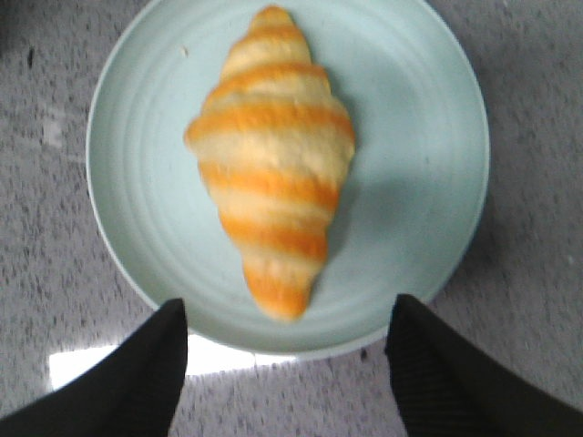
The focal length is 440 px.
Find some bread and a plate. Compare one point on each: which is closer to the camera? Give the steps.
Bread: pixel (270, 138), depth ~ 19.9 cm
Plate: pixel (402, 75), depth ~ 24.4 cm
Depths: 19.9 < 24.4
Closer to the camera: bread
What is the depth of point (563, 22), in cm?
24.7
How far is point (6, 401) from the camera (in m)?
0.25
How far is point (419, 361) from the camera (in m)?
0.09
